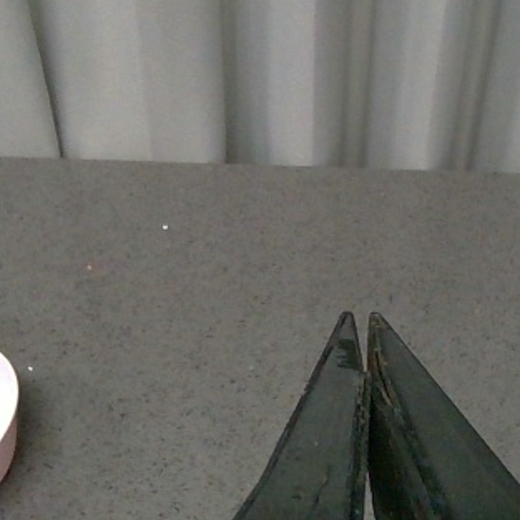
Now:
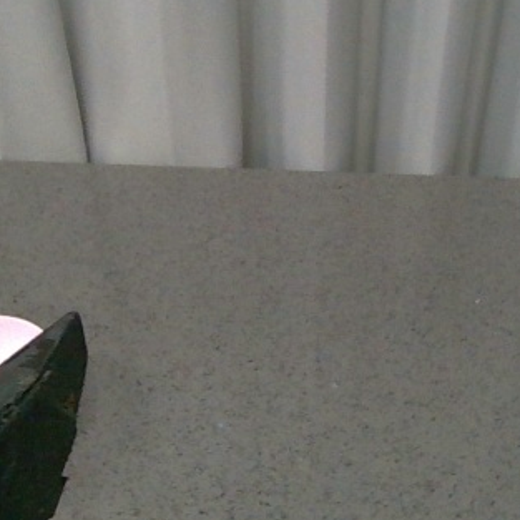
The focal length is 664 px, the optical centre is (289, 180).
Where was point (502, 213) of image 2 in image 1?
[501, 212]
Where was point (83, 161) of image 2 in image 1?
[55, 157]
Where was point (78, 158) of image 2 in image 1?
[50, 153]
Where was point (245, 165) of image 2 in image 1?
[228, 159]
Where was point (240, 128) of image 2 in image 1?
[222, 121]
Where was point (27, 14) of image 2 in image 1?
out of view
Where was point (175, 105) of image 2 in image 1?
[152, 97]
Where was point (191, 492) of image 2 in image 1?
out of view
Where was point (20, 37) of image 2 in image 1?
out of view
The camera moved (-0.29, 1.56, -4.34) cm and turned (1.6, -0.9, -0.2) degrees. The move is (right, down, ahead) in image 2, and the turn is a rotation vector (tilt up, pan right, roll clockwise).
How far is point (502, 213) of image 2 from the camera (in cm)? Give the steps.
In image 1: (501, 212)
Lens distortion: small
With the camera's turn undone = (501, 212) rotated by (-1.6, 0.9, 0.2) degrees = (513, 232)
Disparity in y = 232 - 213 = 19 px
Pixels from centre = 232 - 180 = 52 px
Depth = (focal length * move down - pixels from centre * move ahead) / disparity = (664 * 1.56 - 52 * (-4.34)) / 19 = (1035.84 - (-225.68)) / 19 = 1261.52 / 19 = 66.4 cm
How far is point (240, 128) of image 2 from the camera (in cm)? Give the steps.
In image 1: (222, 121)
Lens distortion: small
With the camera's turn undone = (222, 121) rotated by (-1.6, 0.9, 0.2) degrees = (233, 140)
Disparity in y = 140 - 128 = 12 px
Pixels from centre = 140 - 180 = -40 px
Depth = (focal length * move down - pixels from centre * move ahead) / disparity = (664 * 1.56 - (-40) * (-4.34)) / 12 = (1035.84 - 173.6) / 12 = 862.24 / 12 = 71.9 cm
